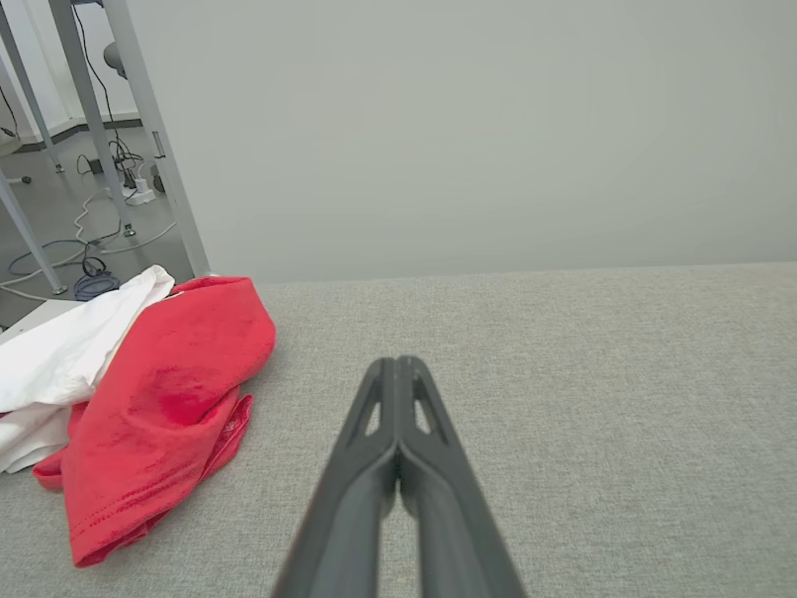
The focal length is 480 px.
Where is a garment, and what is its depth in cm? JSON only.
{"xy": [164, 417], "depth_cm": 27.0}
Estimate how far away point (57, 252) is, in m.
1.486
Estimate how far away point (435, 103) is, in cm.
57.7
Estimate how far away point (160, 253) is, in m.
1.423
